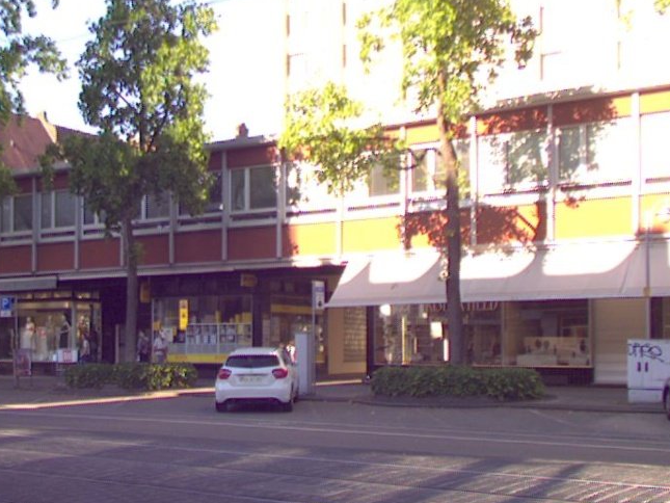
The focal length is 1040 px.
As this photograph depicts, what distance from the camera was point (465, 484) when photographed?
9.93m

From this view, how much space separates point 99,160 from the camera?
29520mm

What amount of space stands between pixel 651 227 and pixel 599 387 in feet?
21.8

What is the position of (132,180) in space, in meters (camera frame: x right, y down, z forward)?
(-5.96, -2.04, 30.11)

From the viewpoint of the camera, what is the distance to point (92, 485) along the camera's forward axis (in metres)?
9.65

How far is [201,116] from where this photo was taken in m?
31.1

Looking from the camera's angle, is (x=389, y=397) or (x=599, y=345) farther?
(x=599, y=345)

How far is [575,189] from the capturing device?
29.8 metres

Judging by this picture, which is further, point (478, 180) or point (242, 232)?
point (242, 232)

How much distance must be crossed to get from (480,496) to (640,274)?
64.2ft

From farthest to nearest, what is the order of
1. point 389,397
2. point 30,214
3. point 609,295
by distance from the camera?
point 30,214 → point 609,295 → point 389,397

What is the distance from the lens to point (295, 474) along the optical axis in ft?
34.9

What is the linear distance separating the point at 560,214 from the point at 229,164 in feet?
37.4

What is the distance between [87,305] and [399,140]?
1603 cm

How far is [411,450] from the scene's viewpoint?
47.9 ft

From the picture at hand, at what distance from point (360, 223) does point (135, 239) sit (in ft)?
29.7

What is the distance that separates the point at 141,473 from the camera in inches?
419

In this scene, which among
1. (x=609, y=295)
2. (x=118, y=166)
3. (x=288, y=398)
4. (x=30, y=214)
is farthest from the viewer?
(x=30, y=214)

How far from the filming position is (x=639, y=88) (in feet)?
92.5

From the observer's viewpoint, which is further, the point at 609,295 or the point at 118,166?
the point at 118,166

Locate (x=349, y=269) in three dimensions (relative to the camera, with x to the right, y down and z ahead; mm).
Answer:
(396, 569, 32692)

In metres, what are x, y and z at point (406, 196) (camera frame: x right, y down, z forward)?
(2.07, -1.59, 31.98)

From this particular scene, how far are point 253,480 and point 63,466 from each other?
2.30 metres
